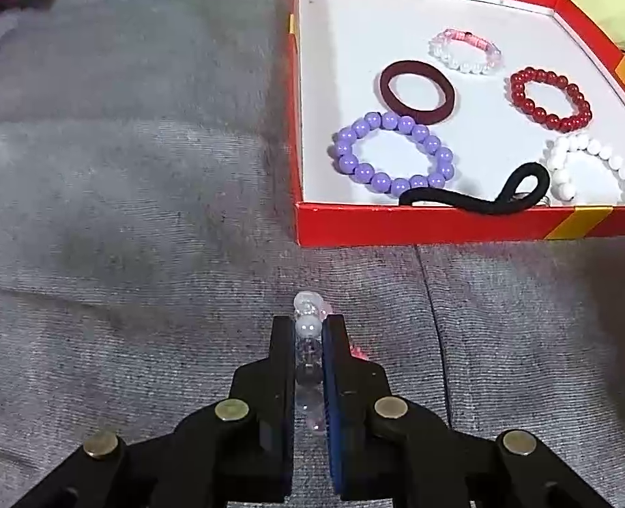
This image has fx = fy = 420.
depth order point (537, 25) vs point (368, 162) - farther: Point (537, 25).
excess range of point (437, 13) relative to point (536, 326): 130 millimetres.
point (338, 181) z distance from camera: 196 millimetres.
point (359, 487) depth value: 67 millimetres.
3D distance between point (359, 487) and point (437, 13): 336 millimetres.
